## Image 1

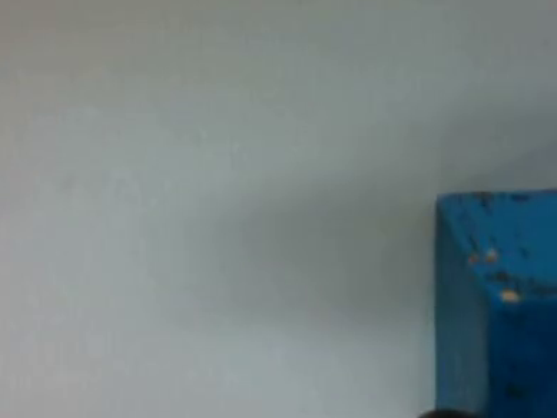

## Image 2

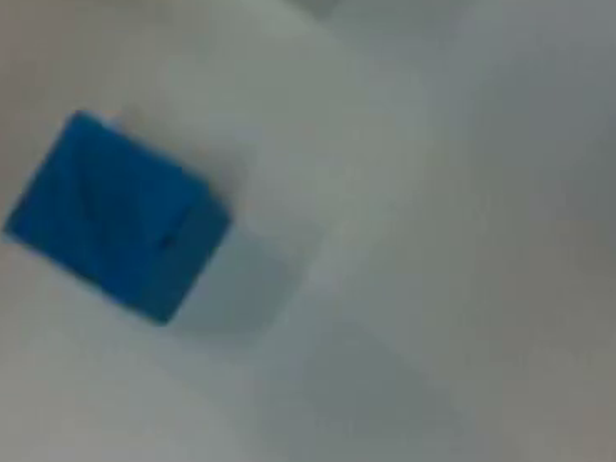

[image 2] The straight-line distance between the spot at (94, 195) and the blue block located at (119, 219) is eleven millimetres.
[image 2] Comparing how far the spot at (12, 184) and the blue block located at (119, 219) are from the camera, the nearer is the blue block located at (119, 219).
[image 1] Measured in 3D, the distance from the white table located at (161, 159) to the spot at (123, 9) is twenty-five millimetres.
